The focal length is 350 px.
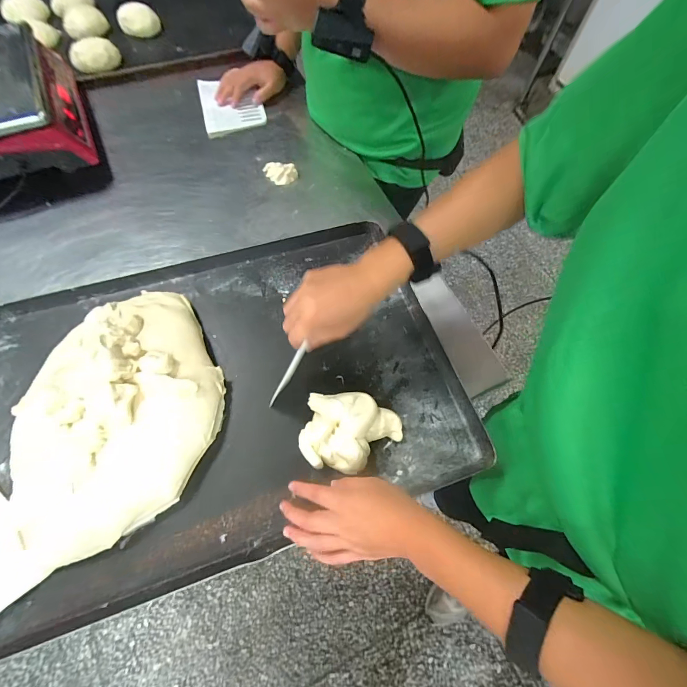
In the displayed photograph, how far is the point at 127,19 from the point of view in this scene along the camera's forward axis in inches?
30.59

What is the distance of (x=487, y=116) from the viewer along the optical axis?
6.707 ft

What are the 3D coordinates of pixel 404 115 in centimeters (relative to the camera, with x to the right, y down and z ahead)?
(10.1, -37.6, 58.5)

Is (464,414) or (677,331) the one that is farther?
(464,414)

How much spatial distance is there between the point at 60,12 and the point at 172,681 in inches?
65.19

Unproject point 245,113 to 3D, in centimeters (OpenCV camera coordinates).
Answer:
(-19.2, -44.9, 69.2)

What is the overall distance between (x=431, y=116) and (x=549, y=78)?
1.978 metres

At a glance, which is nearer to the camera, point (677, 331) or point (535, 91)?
point (677, 331)

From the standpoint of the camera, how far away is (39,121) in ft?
1.687

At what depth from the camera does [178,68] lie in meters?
0.728

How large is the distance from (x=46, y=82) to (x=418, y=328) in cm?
71.5

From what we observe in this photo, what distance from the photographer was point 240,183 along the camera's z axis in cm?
61.0

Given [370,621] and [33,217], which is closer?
[33,217]

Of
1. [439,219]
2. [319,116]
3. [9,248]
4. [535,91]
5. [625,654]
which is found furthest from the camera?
[535,91]

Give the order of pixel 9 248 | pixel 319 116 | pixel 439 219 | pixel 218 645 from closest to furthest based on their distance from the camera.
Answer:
pixel 439 219, pixel 9 248, pixel 319 116, pixel 218 645

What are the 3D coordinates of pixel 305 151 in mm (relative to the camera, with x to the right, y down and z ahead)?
(-71, -355, 653)

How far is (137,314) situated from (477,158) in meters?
1.867

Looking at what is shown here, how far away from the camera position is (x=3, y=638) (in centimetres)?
33.4

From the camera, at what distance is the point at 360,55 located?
427 millimetres

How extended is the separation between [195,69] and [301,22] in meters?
0.403

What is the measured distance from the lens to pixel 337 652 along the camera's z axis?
0.953 metres

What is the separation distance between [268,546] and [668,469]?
1.141ft

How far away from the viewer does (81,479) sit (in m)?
0.351
